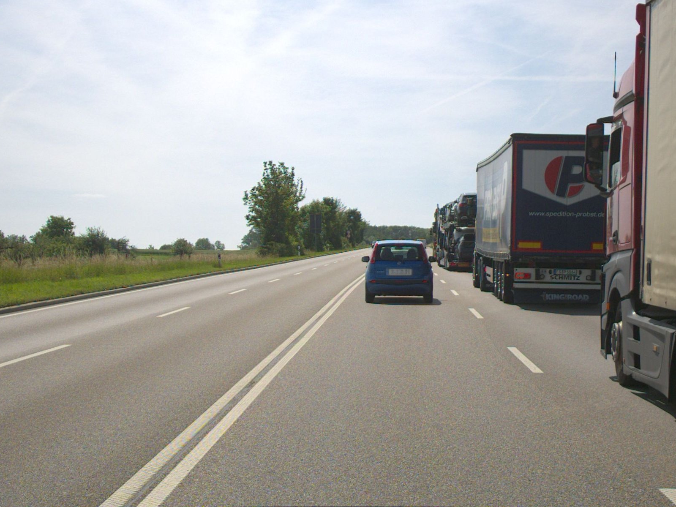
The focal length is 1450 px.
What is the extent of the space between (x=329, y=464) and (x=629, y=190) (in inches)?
273

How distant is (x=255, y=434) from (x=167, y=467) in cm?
176

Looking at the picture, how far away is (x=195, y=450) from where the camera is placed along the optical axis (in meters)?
10.5

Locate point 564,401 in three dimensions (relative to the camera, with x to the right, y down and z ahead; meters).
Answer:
(2.21, 1.43, 14.09)

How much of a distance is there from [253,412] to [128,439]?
6.45ft

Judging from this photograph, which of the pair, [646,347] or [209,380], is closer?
[646,347]

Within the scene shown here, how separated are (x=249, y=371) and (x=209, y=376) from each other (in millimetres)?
585

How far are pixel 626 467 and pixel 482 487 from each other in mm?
1400

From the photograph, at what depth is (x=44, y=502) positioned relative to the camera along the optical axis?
8545 mm

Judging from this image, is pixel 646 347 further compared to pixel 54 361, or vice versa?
pixel 54 361

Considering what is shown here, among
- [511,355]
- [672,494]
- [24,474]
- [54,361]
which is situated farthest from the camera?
[511,355]

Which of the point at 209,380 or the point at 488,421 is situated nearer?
the point at 488,421

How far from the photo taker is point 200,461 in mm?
10060

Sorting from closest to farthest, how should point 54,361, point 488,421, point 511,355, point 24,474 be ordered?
point 24,474 < point 488,421 < point 54,361 < point 511,355

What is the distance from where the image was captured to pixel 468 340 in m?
22.3

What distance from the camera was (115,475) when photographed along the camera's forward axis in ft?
31.1

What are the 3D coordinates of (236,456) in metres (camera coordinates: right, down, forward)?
(-0.72, 1.43, 10.28)

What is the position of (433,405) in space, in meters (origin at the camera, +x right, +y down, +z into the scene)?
(0.90, 1.42, 13.57)

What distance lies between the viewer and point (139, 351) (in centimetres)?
1991

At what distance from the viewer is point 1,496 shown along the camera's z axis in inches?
342

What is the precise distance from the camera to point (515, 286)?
36.5 m

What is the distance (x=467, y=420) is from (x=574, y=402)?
6.26 ft

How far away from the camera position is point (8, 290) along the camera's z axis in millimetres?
33846
